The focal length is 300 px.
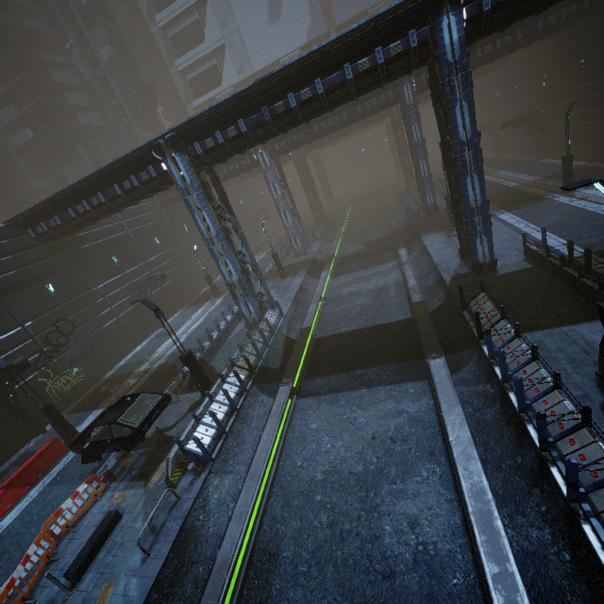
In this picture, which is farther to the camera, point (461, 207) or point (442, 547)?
point (461, 207)

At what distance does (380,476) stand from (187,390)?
1117 centimetres

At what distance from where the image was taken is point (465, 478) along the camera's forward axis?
7773mm

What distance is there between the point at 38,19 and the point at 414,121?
5442 cm

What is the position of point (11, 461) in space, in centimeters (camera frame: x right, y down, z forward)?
(-1598, 875, 1662)

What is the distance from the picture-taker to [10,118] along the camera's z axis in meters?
41.3

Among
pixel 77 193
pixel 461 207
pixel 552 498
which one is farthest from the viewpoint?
pixel 77 193

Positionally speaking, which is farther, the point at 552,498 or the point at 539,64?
the point at 539,64

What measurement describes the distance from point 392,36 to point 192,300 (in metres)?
29.0

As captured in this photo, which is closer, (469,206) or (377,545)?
(377,545)

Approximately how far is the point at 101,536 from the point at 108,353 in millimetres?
17259

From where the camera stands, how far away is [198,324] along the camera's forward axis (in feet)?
84.3

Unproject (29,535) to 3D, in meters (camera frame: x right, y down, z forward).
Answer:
(-10.07, 8.63, 11.16)

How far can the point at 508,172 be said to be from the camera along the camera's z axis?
32625 millimetres

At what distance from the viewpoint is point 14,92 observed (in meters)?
39.5

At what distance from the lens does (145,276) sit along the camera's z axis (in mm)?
28953

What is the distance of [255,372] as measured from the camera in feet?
50.0

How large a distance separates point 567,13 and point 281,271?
91.0ft

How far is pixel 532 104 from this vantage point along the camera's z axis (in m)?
31.6

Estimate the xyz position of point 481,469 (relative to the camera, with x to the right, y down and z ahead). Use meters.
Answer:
(4.66, 4.34, 7.83)

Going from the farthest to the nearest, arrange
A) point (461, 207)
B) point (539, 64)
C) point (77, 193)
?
point (539, 64) → point (77, 193) → point (461, 207)

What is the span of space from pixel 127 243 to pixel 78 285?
667 cm

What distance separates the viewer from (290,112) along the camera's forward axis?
14.3m
